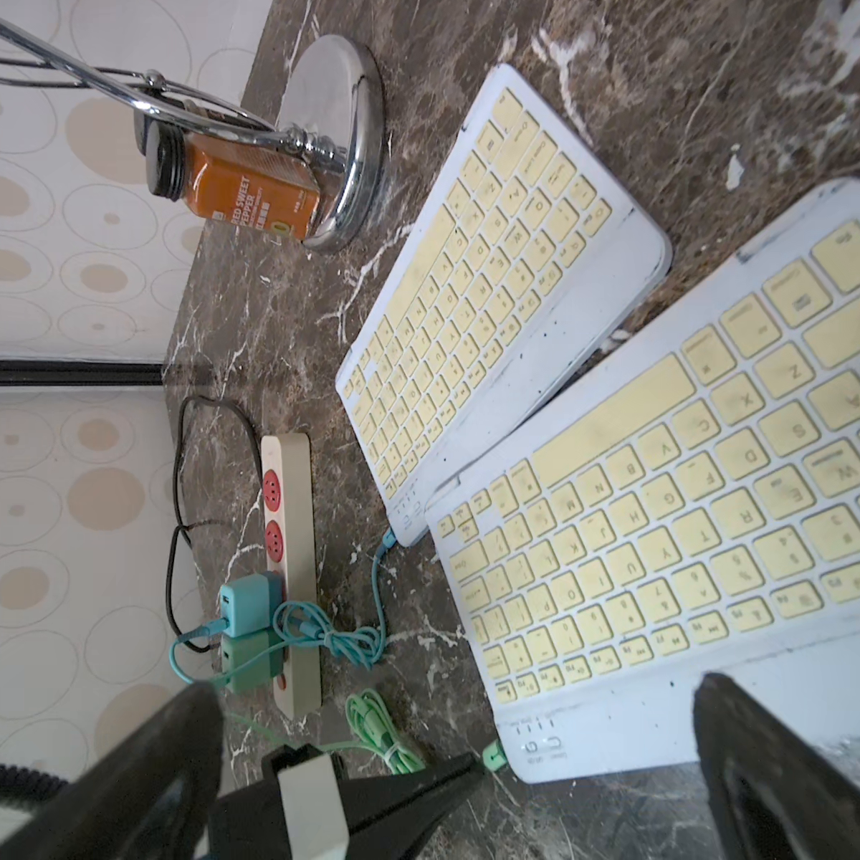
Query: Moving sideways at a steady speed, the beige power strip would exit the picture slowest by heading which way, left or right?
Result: Right
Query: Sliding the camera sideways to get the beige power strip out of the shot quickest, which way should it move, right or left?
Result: Right
